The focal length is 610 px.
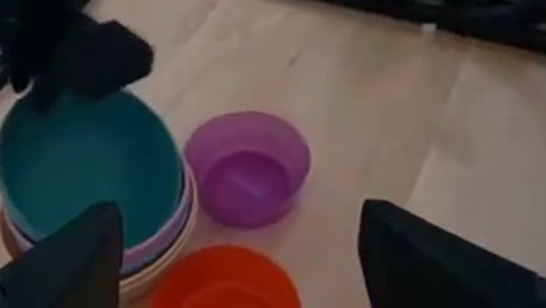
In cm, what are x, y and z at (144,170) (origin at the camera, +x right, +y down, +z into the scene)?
(-10.5, 1.3, 48.3)

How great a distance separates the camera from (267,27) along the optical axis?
29.17 inches

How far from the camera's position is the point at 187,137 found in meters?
0.629

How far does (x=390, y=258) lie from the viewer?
0.321 ft

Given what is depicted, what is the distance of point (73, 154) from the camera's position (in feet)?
1.567

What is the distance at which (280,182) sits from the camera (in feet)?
1.917

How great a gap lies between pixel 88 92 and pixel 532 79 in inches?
19.79

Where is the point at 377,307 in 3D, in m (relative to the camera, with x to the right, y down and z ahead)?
(0.017, 0.025, 0.104)

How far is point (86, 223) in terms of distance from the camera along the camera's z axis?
0.094m

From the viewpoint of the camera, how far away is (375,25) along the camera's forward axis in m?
0.737

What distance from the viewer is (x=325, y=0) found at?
765 mm

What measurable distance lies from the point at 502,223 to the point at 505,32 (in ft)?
0.822

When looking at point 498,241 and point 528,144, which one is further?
point 528,144

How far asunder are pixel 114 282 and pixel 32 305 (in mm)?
31

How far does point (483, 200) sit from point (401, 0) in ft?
0.913

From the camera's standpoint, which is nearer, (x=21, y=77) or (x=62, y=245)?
(x=62, y=245)

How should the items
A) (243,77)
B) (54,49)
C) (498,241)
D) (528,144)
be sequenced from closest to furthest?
(54,49)
(498,241)
(528,144)
(243,77)

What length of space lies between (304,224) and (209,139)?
122mm

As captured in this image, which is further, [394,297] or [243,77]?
[243,77]

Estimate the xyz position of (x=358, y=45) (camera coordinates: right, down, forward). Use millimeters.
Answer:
(97, -126, 713)

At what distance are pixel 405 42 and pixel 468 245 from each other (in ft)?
2.134

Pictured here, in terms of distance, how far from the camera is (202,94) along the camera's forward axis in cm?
67.0

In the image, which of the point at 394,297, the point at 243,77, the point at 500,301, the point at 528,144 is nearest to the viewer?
the point at 500,301
